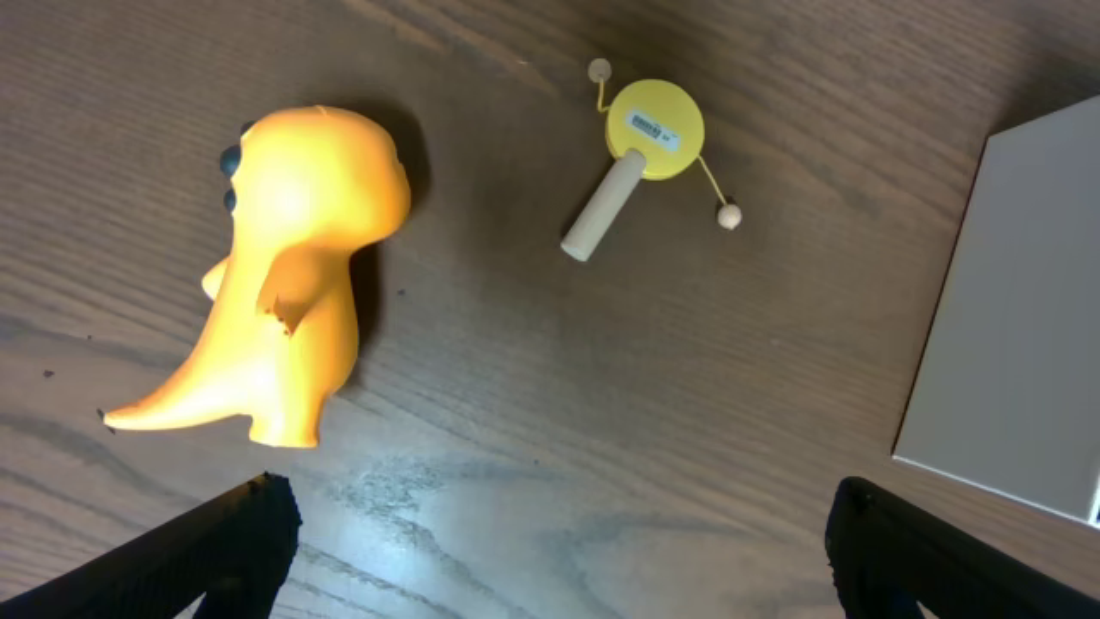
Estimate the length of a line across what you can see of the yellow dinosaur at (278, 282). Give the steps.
Actual size ≈ 13.0 cm
Endpoints: (217, 418), (355, 114)
Size in the image = √((355 − 217)² + (418 − 114)²) = 334 px
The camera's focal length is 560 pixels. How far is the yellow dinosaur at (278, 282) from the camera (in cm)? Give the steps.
Depth = focal length × actual size ÷ size in the image = 560 × 13.0 ÷ 334 = 21.8 cm
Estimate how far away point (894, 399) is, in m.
0.297
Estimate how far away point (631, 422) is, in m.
0.283
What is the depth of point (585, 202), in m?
0.283
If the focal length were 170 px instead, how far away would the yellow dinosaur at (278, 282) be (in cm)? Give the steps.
Depth = focal length × actual size ÷ size in the image = 170 × 13.0 ÷ 334 = 6.6 cm
